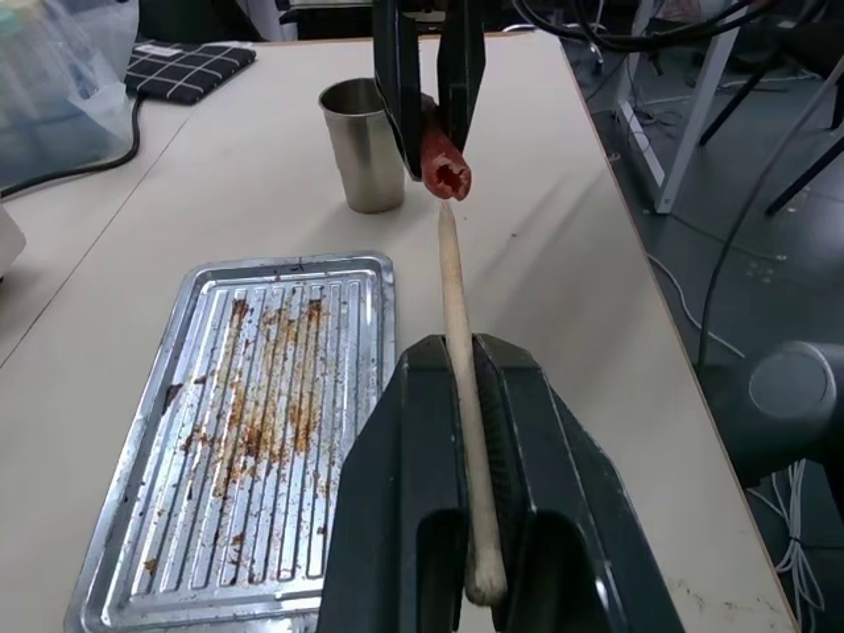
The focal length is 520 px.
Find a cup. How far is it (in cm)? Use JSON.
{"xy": [363, 141], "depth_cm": 36.2}
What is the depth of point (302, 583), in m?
0.212
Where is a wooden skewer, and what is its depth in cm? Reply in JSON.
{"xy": [458, 347], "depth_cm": 9.0}
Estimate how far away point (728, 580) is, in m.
0.213
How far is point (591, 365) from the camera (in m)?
0.290
